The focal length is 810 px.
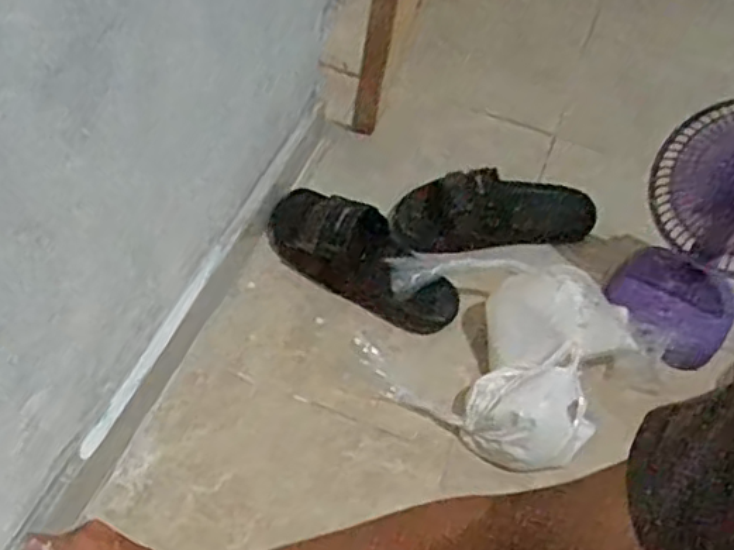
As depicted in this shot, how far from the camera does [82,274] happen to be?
24.69 inches

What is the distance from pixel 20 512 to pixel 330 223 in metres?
0.50

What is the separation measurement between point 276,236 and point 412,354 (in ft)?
0.73

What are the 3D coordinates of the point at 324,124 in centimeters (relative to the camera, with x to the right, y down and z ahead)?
(-6.1, -21.0, 115.5)

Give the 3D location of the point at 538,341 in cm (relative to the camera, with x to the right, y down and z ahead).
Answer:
(19.8, 7.9, 94.2)

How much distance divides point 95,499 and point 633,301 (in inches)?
25.36

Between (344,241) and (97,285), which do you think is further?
(344,241)

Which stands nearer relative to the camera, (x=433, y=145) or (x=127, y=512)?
(x=127, y=512)

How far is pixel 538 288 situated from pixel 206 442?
0.41m

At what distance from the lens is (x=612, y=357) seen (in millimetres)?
932

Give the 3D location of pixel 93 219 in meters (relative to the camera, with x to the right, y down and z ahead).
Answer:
(-0.207, -0.042, 0.606)

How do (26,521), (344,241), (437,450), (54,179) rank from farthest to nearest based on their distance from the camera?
(344,241) → (437,450) → (26,521) → (54,179)

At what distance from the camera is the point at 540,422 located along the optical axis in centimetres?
83.8

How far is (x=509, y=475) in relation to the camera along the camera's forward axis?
0.86 meters

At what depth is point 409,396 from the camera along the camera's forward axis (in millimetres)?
884

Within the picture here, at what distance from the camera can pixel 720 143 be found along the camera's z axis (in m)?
0.90

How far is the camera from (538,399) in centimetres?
83.6

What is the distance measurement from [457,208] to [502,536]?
0.61 metres

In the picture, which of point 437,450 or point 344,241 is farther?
point 344,241

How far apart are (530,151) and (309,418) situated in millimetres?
582

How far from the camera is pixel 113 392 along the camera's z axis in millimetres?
757

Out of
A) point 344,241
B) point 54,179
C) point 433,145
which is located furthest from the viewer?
point 433,145

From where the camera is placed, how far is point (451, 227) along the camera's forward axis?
1052 mm
